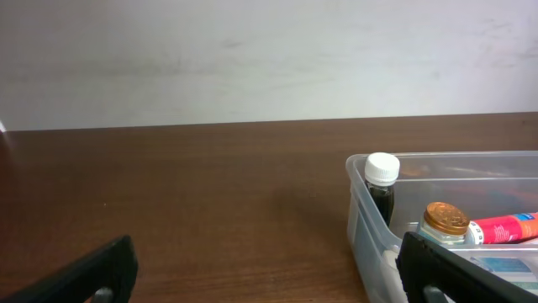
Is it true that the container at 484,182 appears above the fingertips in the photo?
Yes.
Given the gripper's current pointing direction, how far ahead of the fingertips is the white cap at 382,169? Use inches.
Still 5.8 inches.
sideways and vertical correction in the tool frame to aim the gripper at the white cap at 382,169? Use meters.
The gripper should go 0.104 meters to the right and 0.053 meters down.
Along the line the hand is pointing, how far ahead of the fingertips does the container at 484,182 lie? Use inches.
7.6 inches more.
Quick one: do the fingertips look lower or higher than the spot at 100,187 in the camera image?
In the camera image, the fingertips appear lower than the spot at 100,187.
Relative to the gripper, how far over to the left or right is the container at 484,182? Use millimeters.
Best guess: 247 millimeters to the right.
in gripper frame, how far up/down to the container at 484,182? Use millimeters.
The gripper's vertical error to the container at 484,182, expressed in its own frame, is 95 millimeters down.
